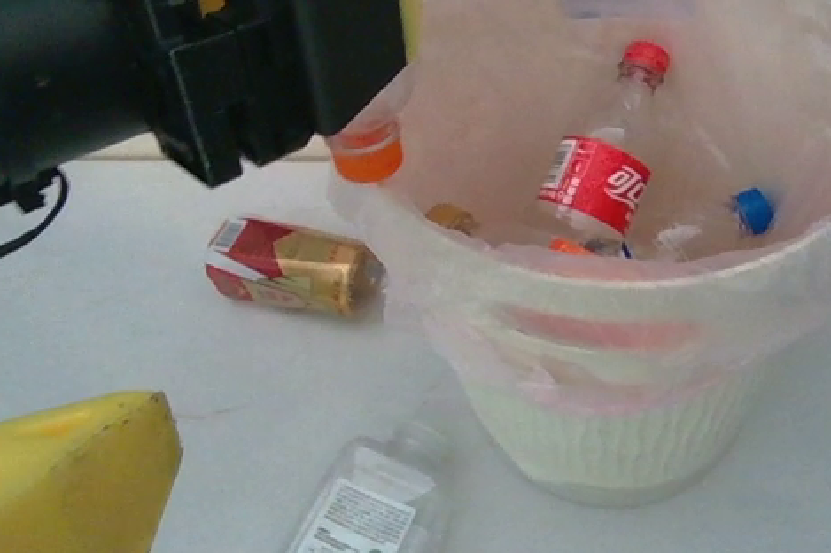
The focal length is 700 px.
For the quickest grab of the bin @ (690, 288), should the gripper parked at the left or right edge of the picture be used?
right
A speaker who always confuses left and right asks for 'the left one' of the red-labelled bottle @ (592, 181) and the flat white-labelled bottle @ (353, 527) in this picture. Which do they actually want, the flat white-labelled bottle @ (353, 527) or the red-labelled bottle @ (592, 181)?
the red-labelled bottle
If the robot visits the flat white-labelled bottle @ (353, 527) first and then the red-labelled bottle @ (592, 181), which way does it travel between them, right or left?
right
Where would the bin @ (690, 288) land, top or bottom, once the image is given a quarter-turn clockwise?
bottom
